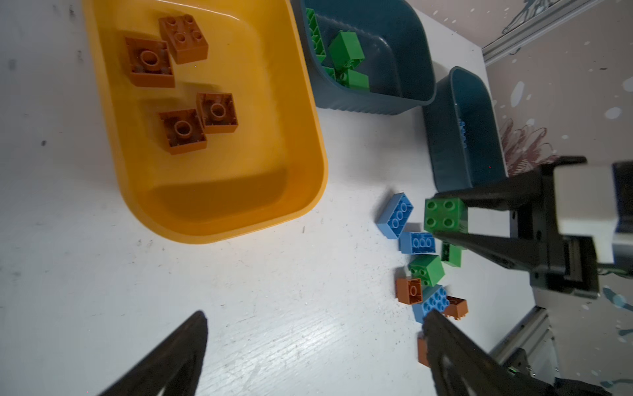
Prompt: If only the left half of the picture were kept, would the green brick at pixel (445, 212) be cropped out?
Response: Yes

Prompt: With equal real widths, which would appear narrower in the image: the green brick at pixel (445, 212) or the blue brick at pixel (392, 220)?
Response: The blue brick

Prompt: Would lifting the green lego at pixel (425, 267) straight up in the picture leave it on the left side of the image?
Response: No

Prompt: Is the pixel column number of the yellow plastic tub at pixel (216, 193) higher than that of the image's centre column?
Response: No

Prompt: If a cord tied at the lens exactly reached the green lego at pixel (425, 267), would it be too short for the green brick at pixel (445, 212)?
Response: No

